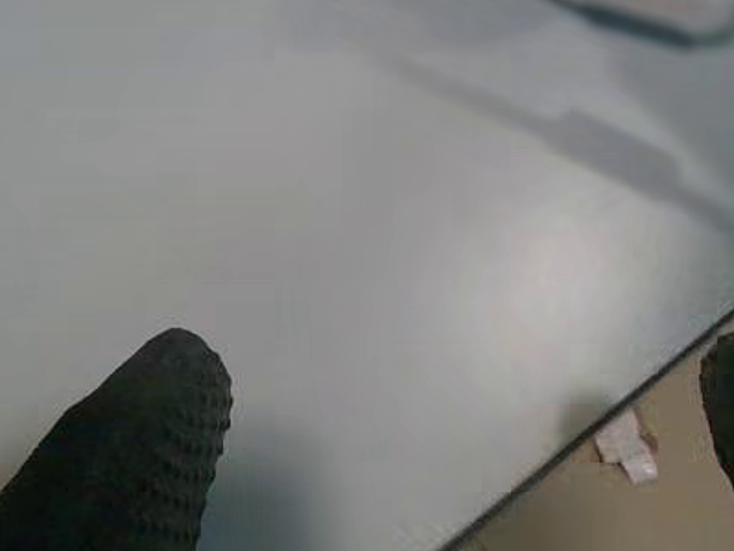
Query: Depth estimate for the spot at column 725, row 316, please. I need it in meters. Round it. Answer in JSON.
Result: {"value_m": 0.17}
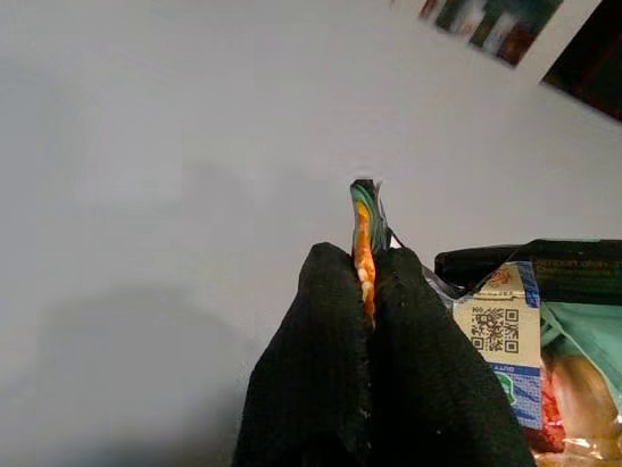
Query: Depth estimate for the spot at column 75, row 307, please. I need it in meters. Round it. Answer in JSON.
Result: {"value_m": 0.14}
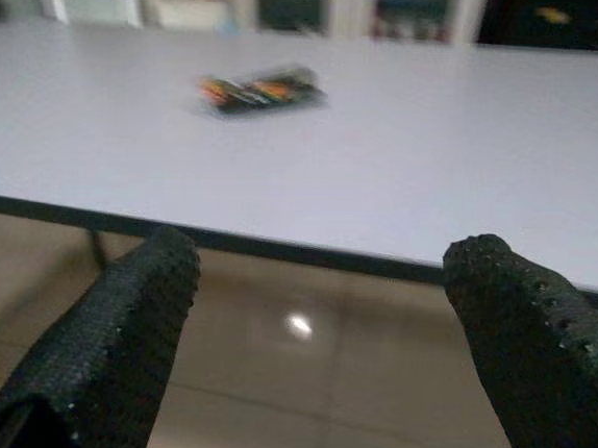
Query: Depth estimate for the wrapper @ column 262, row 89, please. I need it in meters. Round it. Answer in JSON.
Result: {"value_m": 0.39}
